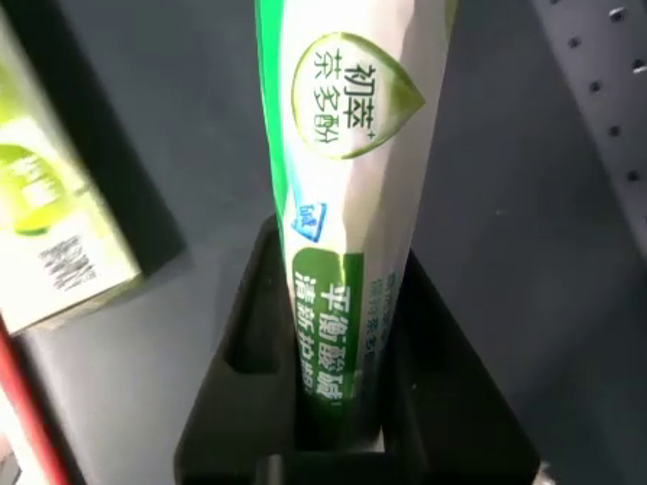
**Question:** Camera distance of the spot at (210,320) in centimetres?
**Answer:** 19.9 centimeters

**Question:** how far is the spot at (546,403) from the spot at (35,407) in real life
Use centimetres.
**Answer:** 23.3 centimeters

**Question:** Report the point-to-point distance between the spot at (513,109) and the spot at (210,320). Use centimetres.
**Answer:** 18.4 centimeters

**Question:** Is the spot at (132,317) less than 40 centimeters away from where the picture was taken?
**Answer:** Yes

**Question:** What's the distance to the spot at (546,403) from the camera position in centimetres?
**Answer:** 24.1 centimeters

